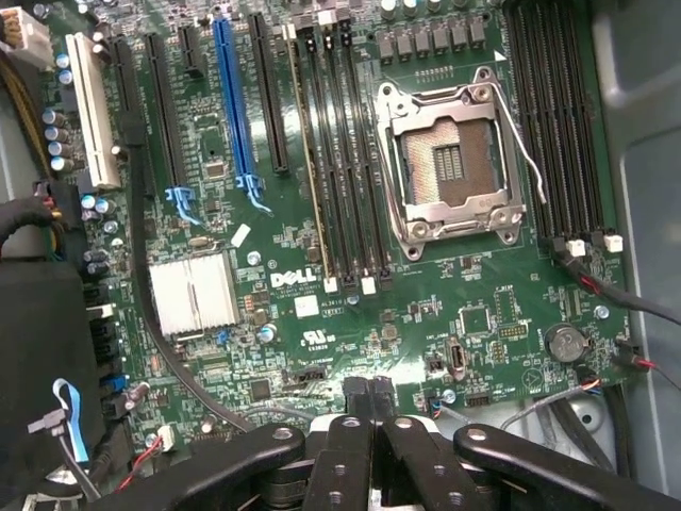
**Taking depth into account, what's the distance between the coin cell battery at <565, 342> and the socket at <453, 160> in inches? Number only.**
4.9

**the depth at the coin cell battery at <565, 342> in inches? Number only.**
9.4

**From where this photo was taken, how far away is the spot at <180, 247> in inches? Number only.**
9.9

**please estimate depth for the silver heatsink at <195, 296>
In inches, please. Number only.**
9.5

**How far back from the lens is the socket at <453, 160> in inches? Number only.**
9.5

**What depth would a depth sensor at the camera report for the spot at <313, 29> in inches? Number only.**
8.9

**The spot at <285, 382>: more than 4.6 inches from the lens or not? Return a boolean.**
true

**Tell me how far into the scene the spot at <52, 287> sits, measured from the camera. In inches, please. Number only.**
8.2

